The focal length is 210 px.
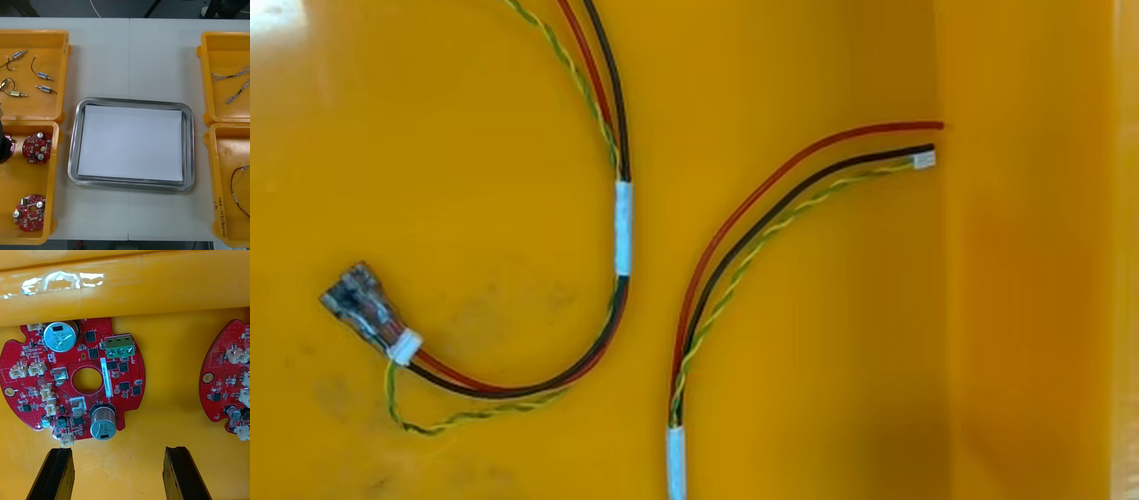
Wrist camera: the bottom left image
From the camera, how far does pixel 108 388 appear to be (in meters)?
0.136

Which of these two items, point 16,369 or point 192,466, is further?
point 16,369

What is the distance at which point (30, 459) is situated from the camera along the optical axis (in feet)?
0.588

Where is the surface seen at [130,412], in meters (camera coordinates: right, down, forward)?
(0.004, 0.026, 0.150)

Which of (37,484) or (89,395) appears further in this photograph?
(89,395)

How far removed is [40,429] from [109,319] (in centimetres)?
9.1

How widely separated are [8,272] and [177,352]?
9.9 centimetres

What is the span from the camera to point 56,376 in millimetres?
128

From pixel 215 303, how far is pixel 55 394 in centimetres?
11.0

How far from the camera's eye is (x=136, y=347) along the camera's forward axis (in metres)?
0.125

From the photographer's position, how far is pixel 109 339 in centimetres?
11.9

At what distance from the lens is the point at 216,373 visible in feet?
0.384

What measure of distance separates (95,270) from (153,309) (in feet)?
0.062

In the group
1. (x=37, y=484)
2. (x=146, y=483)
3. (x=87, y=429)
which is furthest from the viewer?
(x=146, y=483)

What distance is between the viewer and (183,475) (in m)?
0.091

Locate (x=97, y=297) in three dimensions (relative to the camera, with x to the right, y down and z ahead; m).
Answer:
(-0.007, -0.021, 0.054)

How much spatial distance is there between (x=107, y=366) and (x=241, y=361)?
0.076 m

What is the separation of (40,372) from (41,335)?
0.022m

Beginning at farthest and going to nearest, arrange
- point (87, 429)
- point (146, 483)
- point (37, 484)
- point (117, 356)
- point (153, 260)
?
1. point (146, 483)
2. point (87, 429)
3. point (117, 356)
4. point (37, 484)
5. point (153, 260)

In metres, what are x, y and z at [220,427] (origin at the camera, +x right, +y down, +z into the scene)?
(0.069, 0.038, 0.152)

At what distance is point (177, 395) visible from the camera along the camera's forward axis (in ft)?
0.465

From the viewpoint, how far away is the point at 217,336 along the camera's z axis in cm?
10.9

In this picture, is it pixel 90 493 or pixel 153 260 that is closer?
pixel 153 260
